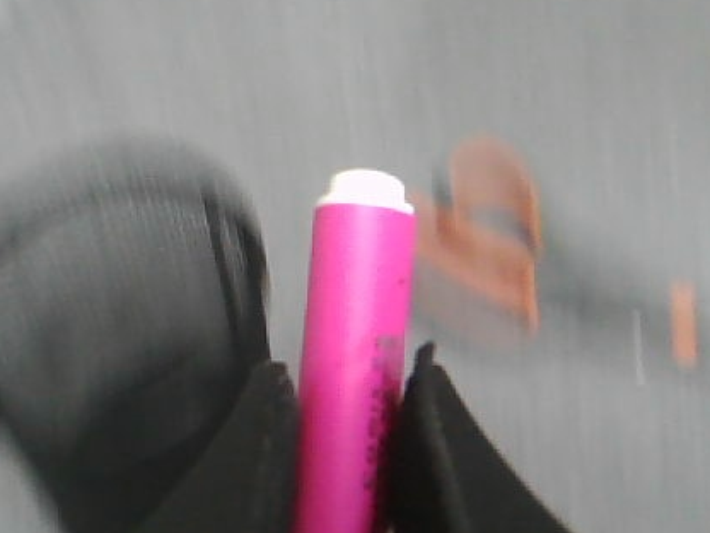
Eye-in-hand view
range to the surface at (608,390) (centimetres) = 31.2
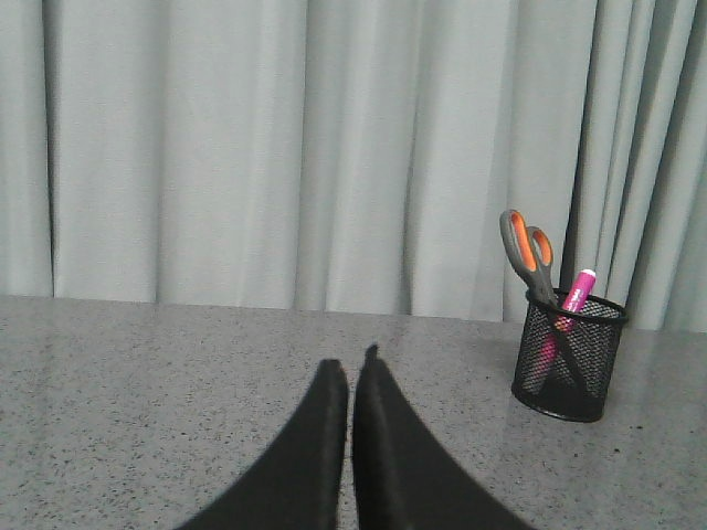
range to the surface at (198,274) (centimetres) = 64.8
